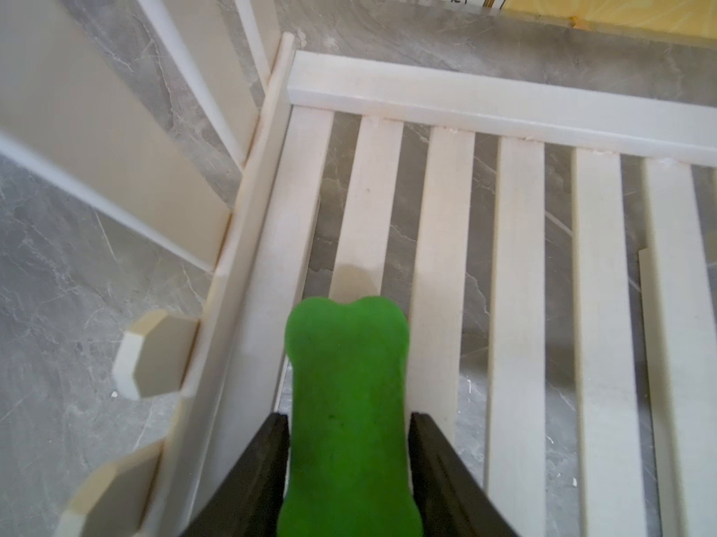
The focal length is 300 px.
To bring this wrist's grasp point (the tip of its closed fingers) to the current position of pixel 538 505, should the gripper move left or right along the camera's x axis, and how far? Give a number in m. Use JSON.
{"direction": "right", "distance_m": 0.064}

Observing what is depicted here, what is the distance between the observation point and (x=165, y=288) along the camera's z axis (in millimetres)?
245

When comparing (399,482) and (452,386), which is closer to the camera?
(399,482)

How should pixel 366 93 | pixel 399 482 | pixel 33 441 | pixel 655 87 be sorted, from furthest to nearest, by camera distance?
1. pixel 655 87
2. pixel 33 441
3. pixel 366 93
4. pixel 399 482

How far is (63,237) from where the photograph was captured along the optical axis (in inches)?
9.88

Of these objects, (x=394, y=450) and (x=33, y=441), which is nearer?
(x=394, y=450)

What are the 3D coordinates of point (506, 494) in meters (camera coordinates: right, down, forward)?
(0.049, 0.071, 0.105)

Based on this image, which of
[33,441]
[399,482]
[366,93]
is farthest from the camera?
[33,441]

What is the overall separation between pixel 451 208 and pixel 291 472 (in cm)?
10.6

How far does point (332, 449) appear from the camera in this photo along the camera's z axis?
0.082 meters

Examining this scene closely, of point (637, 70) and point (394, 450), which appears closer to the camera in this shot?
point (394, 450)

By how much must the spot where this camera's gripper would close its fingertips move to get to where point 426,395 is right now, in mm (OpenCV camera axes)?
(30, -5, 16)

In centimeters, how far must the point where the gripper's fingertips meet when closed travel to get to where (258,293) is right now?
5.7

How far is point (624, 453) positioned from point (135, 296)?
1.021 ft

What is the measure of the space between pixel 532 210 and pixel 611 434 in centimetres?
8.1

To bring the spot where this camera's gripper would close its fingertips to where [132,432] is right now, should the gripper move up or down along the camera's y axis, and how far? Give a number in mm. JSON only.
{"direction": "down", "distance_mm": 67}

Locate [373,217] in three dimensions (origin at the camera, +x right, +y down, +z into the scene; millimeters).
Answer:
(6, -21, 128)

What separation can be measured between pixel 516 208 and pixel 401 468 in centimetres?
10.4

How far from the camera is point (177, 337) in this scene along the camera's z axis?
85mm

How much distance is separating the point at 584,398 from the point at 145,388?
0.142 meters

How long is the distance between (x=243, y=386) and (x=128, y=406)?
7.29 inches

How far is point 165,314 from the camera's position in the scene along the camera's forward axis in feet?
0.258

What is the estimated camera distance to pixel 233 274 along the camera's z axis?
4.06 inches

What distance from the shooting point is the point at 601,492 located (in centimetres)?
10.6

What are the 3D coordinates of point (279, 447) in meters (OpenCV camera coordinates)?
(-0.022, 0.046, 0.083)

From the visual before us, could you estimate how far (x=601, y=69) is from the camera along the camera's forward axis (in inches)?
12.66

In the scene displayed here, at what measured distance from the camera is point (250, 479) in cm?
6.9
